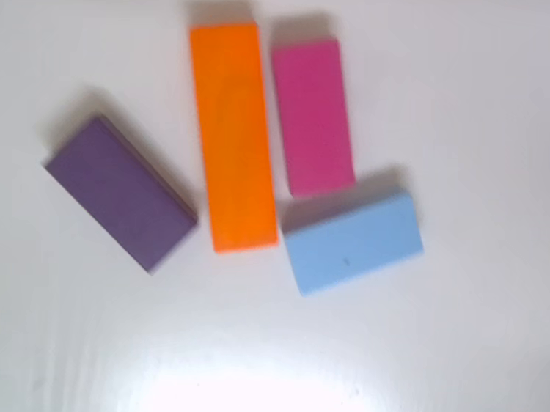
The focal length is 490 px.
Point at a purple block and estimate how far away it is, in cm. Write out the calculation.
Position in the image: (96, 166)
Opposite edges: (71, 138), (175, 246)
Apparent size = √((175 - 71)² + (246 - 138)²) = 150 px
Physical size ≈ 5.8 cm
Depth = focal length · physical size / apparent size = 490 · 5.8 / 150 = 18.9 cm
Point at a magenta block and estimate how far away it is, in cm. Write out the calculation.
Position in the image: (306, 66)
Opposite edges: (280, 123), (347, 113)
Apparent size = √((347 - 280)² + (123 - 113)²) = 68 px
Physical size ≈ 2.8 cm
Depth = focal length · physical size / apparent size = 490 · 2.8 / 68 = 20.2 cm
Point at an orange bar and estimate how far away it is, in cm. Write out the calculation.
Position in the image: (228, 72)
Opposite edges: (202, 140), (267, 133)
Apparent size = √((267 - 202)² + (140 - 133)²) = 65 px
Physical size ≈ 2.7 cm
Depth = focal length · physical size / apparent size = 490 · 2.7 / 65 = 20.4 cm
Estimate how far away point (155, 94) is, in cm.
20.8
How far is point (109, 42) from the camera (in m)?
0.203
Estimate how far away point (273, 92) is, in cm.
21.4
